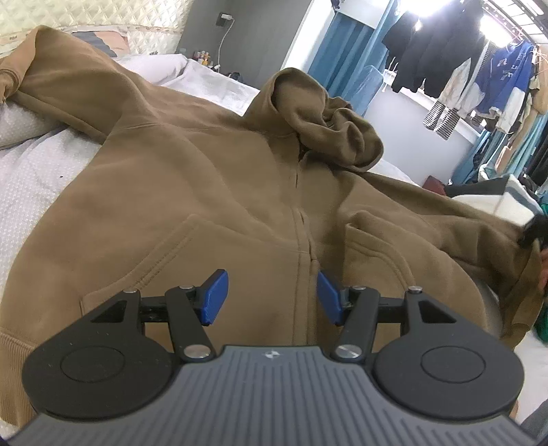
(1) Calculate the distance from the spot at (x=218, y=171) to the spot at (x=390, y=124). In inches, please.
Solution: Looks like 90.5 in.
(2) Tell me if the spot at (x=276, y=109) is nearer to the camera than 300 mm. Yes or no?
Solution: no
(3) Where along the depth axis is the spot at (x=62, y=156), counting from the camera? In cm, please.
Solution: It's 25.3 cm away.
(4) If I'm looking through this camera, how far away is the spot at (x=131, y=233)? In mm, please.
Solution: It's roughly 217 mm from the lens.
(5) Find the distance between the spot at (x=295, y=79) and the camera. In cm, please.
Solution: Estimated at 49.2 cm.
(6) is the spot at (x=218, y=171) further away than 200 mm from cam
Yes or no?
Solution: yes
